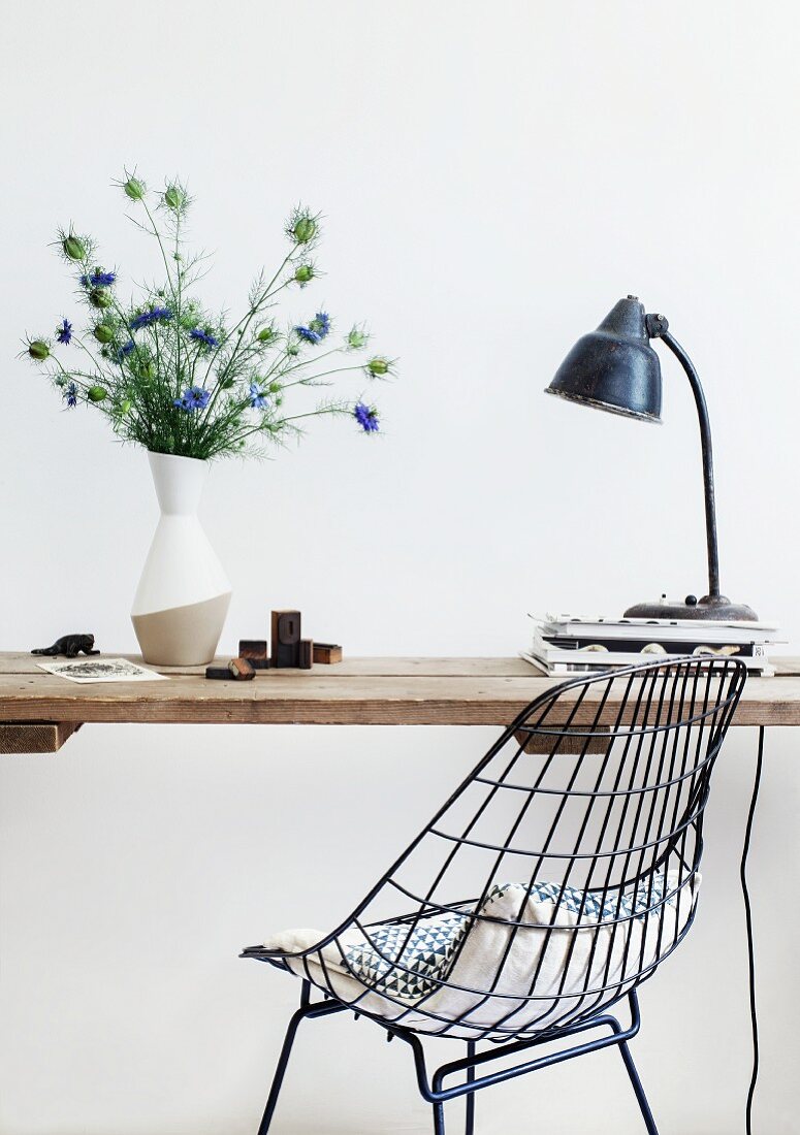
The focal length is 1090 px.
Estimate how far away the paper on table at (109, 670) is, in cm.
164.3
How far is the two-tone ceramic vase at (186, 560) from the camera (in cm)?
175.5
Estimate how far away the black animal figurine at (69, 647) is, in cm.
183.7
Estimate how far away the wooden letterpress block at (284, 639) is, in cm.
178.4
